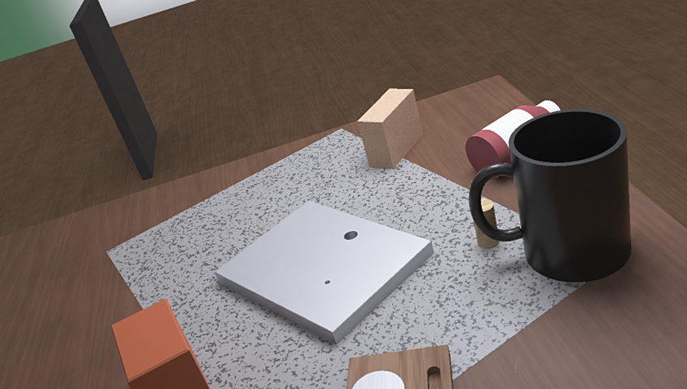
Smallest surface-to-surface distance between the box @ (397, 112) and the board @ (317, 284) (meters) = 0.091 meters
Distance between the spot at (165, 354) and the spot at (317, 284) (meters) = 0.152 meters
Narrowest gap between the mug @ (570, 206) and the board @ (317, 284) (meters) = 0.054 meters
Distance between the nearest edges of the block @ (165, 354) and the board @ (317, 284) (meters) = 0.071 meters
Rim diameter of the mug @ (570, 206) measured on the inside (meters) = 0.076 meters
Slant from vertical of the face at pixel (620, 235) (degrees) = 0°
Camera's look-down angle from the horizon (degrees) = 31°
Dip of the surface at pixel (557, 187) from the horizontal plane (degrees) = 90°
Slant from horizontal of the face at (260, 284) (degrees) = 0°
